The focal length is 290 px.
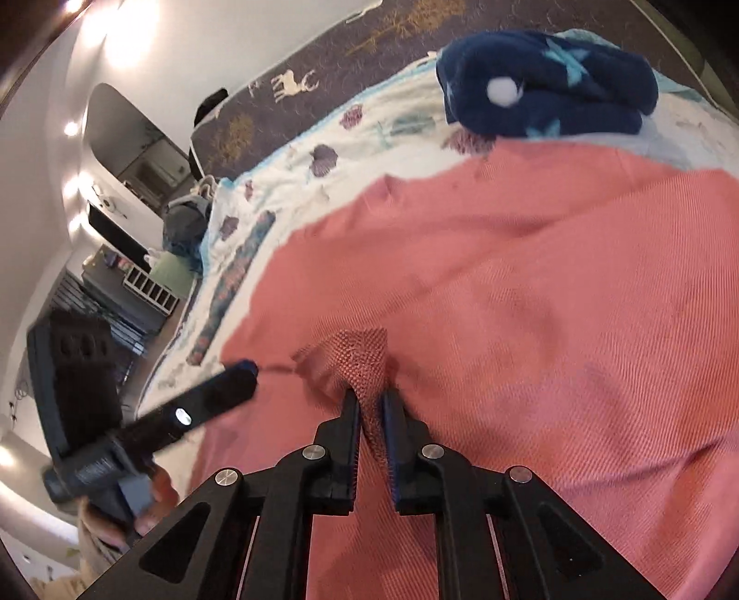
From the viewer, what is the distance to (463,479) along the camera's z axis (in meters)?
0.065

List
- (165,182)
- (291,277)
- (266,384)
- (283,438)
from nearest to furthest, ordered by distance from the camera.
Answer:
(283,438) → (266,384) → (291,277) → (165,182)

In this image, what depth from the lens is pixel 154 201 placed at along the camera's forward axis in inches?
101.90

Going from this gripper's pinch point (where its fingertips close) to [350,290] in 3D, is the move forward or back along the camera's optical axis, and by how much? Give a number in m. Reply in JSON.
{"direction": "forward", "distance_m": 0.071}

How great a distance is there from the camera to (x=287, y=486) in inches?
2.45

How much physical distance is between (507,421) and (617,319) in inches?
2.58

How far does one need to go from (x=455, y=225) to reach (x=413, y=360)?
3.76 inches

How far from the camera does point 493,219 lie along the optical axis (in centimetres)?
15.7

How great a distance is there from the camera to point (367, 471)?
0.391 ft

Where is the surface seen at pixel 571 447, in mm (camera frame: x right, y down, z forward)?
(72, 44, 77)

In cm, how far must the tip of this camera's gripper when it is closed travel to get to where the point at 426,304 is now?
6.2

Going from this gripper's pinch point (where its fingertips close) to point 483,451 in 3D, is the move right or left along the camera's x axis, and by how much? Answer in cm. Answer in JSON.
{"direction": "right", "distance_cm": 4.2}

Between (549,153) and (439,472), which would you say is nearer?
(439,472)

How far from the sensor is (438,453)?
0.250 feet

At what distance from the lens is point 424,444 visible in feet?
0.269

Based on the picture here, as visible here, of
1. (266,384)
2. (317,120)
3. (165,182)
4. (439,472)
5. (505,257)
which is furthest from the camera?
(165,182)

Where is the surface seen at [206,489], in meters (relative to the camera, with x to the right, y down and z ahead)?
(-0.044, 0.044, 0.057)

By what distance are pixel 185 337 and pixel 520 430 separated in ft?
3.286

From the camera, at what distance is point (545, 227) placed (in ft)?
0.434

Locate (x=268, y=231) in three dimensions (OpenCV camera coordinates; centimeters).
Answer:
(-18.4, -16.6, 46.6)

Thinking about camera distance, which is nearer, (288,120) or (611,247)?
(611,247)

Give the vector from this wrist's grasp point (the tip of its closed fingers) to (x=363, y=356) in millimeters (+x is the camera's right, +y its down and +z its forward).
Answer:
(-5, -22, 2)

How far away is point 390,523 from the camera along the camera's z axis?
0.100m

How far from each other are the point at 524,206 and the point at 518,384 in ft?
0.367

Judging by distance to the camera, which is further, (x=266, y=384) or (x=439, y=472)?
(x=266, y=384)

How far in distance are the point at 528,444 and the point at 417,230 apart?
0.514 ft

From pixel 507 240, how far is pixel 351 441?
0.132 m
